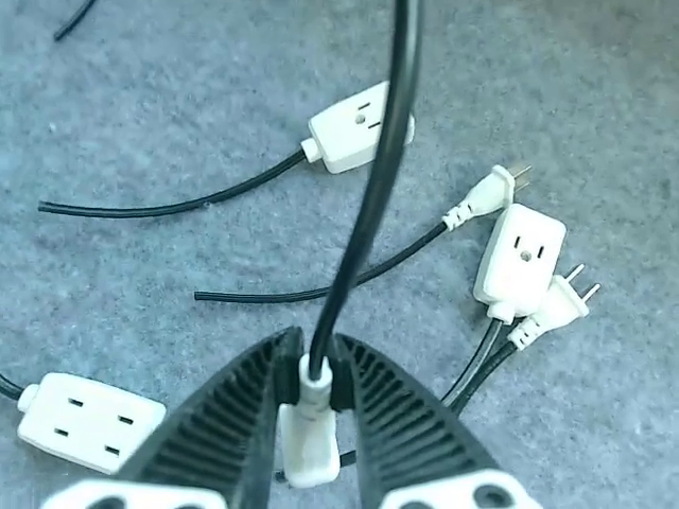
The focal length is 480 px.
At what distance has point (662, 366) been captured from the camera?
23.2 centimetres

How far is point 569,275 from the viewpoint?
0.768ft

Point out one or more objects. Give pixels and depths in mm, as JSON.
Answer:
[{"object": "white two-prong plug", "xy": [306, 446], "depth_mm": 128}, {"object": "multi-socket outlet", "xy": [86, 423], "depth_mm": 191}, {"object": "loose plug", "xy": [488, 195], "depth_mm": 235}, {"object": "single outlet", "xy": [361, 127], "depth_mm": 236}]

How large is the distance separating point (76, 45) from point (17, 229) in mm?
108

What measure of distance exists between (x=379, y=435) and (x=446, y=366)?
0.141 m

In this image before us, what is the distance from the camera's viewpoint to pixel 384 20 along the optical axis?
281 millimetres

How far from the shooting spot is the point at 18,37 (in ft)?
0.863

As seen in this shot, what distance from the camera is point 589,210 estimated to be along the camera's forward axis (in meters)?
0.254

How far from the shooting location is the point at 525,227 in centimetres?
22.4

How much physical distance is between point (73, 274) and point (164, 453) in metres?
0.178

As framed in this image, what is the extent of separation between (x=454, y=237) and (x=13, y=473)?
22.5cm

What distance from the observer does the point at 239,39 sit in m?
0.271

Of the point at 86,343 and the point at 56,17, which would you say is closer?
the point at 86,343

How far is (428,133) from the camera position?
26.2 cm

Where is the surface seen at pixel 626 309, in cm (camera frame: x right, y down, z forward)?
(13.6, 2.7, 23.9)

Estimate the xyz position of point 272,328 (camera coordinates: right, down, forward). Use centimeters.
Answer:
(-3.8, 3.4, 22.5)

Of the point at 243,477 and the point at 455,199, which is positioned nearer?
the point at 243,477

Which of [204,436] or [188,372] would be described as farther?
[188,372]
